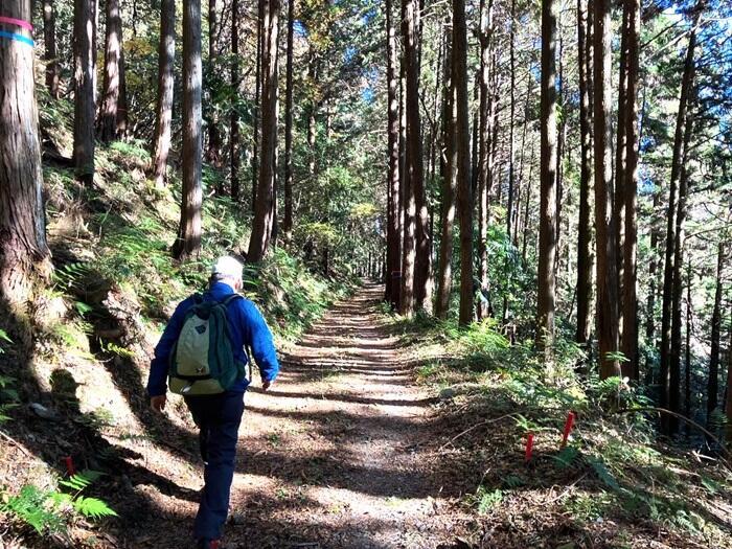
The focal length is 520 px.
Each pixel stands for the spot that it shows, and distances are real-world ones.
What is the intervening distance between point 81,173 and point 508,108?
2750 centimetres

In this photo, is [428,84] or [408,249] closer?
[408,249]

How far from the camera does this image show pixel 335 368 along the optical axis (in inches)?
376

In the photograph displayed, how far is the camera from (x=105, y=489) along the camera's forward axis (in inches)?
147

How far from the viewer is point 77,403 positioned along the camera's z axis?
429 centimetres

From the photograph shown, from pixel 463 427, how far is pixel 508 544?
2.35m

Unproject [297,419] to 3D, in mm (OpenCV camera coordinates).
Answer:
(-863, 1832, 6586)

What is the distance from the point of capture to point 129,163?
12.1m

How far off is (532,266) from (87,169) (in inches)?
996

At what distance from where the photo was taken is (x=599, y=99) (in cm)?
831

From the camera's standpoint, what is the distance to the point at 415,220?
52.1 feet

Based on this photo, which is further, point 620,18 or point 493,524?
point 620,18

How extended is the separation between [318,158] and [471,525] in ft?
81.4

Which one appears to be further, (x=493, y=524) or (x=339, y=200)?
(x=339, y=200)

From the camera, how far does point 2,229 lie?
161 inches

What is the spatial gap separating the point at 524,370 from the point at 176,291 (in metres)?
5.47

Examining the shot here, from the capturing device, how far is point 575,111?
2298 centimetres

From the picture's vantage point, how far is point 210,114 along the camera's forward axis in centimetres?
1812

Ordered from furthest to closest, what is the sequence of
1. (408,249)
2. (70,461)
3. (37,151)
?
(408,249) > (37,151) > (70,461)

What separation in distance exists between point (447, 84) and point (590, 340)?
41.4 feet

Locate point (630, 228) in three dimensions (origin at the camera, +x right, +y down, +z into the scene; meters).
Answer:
(5.56, -0.97, 11.00)

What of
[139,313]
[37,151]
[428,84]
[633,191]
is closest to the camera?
[37,151]

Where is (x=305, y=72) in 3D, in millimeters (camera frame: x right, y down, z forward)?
(-3222, -10816, 28000)
